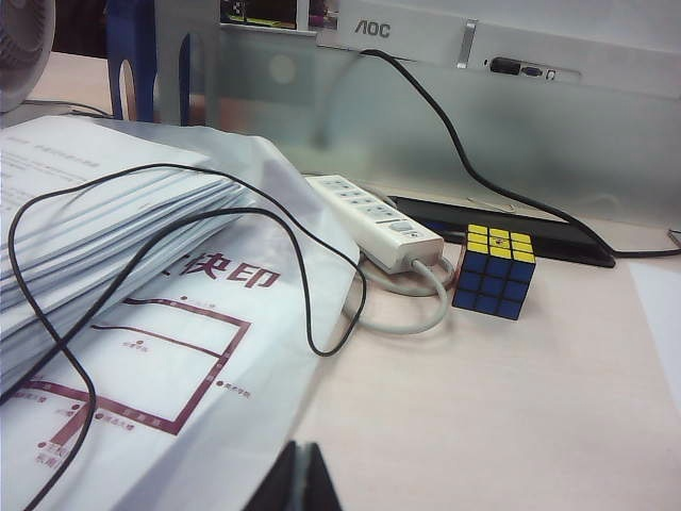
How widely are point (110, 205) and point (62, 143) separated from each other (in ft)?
0.476

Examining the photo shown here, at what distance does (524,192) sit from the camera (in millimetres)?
663

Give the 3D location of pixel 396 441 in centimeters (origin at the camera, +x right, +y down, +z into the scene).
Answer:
(2.8, 11.2, 29.4)

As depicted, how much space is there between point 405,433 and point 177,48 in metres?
0.448

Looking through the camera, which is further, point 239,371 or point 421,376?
point 421,376

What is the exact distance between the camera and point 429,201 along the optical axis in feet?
2.073

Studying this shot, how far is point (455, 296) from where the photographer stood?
42.6 cm

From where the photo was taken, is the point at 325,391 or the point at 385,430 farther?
the point at 325,391

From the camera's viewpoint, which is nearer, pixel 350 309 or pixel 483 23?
pixel 350 309

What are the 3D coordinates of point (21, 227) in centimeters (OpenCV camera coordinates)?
(-20.1, -1.8, 29.7)

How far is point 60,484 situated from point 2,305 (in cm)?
10.1

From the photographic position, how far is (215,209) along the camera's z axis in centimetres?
39.8

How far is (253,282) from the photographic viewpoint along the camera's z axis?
14.60 inches

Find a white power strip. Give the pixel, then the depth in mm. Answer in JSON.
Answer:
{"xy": [376, 221], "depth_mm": 469}

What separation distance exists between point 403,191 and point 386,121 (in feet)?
0.318

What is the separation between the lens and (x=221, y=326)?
32.4 centimetres

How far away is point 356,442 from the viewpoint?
290 mm

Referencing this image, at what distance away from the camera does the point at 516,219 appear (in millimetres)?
597
